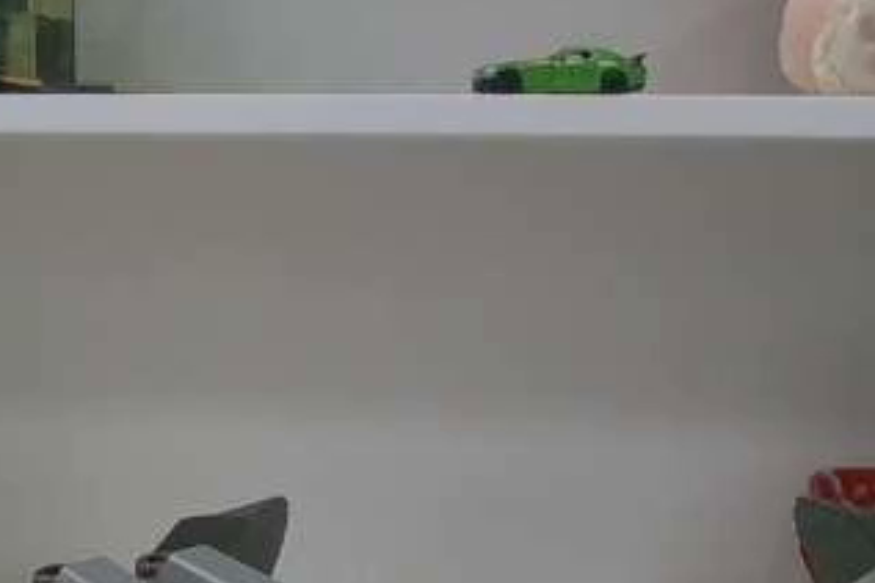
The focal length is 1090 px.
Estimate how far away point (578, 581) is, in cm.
75.3
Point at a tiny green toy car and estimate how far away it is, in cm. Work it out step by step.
Pixel: (578, 67)
Edge pixels: (478, 70), (644, 70)
Apparent span = 644 - 478 = 166 px
True span ≈ 7.8 cm
Depth = focal length * true span / apparent span = 1090 * 7.8 / 166 = 51.2 cm
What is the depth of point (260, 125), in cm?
49.8
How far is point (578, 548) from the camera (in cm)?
75.1
